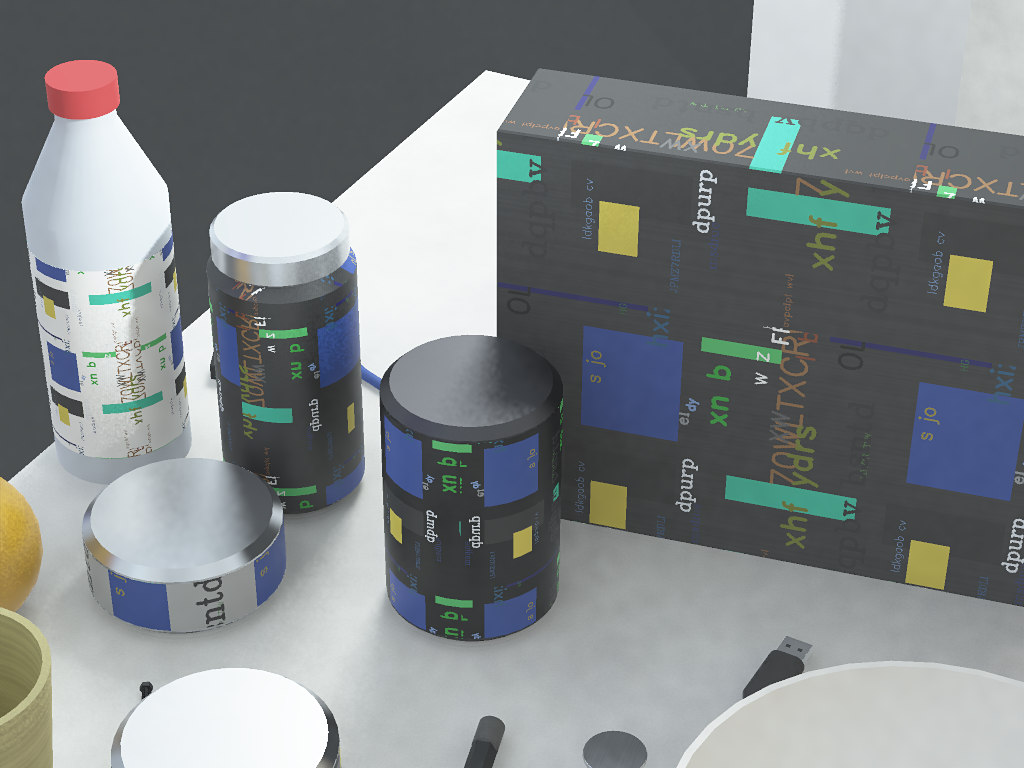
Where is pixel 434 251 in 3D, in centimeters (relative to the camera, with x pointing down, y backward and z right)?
(-7.1, -117.2, -4.2)

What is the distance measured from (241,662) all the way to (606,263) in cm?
22.3

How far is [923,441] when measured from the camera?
2.948 feet

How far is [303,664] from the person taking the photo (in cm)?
89.8

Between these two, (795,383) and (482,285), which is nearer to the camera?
(795,383)

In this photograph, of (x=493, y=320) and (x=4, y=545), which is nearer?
(x=4, y=545)

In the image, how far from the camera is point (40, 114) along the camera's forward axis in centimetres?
273.0

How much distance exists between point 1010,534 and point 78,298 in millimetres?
410

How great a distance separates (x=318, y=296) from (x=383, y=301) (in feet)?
0.705

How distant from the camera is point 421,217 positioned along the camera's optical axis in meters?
1.202

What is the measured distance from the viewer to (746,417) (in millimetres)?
918

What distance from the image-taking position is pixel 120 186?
925 mm

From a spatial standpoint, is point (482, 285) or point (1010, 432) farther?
point (482, 285)

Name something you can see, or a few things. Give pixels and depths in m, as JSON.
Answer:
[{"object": "bottle", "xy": [104, 285], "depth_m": 0.938}]

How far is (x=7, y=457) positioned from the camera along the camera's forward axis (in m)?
2.131

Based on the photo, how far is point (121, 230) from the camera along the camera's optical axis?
927 millimetres

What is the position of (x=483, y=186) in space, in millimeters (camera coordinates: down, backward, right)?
(-112, -1231, -16)

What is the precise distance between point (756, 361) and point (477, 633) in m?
0.161
